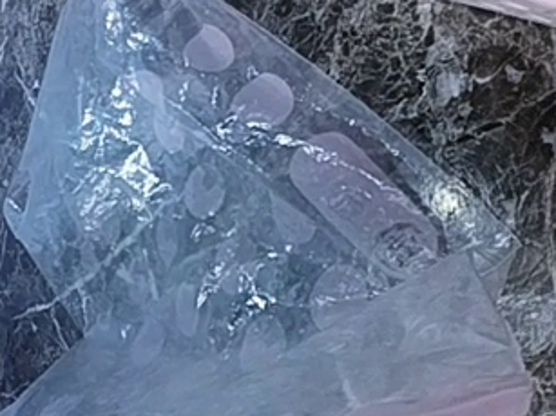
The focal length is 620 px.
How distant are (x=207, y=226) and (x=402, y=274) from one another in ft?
0.355

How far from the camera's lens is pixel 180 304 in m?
0.303

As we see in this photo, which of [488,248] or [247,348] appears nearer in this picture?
[488,248]

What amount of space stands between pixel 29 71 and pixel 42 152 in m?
0.075

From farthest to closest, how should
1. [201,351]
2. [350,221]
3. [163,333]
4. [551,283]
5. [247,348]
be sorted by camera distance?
1. [163,333]
2. [201,351]
3. [247,348]
4. [350,221]
5. [551,283]

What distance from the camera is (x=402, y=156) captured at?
8.36 inches

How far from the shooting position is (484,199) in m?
0.190

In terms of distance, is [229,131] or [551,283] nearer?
[551,283]

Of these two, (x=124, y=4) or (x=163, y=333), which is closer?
(x=163, y=333)

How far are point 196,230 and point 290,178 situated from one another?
0.067 m

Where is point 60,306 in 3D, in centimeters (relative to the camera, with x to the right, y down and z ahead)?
(-15.0, 6.8, 40.7)

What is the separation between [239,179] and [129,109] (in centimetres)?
10.1

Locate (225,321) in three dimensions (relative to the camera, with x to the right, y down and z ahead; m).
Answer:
(-0.023, 0.051, 0.277)

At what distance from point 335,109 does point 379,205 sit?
0.138ft

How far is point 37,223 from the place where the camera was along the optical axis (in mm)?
435

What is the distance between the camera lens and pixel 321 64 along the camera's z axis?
9.39 inches

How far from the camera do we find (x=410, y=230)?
0.208 meters

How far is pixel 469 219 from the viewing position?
194 mm

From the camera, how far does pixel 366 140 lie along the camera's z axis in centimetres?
22.2

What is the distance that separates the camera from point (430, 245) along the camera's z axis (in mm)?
203

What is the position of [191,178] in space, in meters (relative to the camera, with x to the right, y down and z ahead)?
(-0.041, -0.014, 0.293)

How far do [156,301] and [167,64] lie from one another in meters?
0.123

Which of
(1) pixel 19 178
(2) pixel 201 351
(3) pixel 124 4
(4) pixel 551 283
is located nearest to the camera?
(4) pixel 551 283
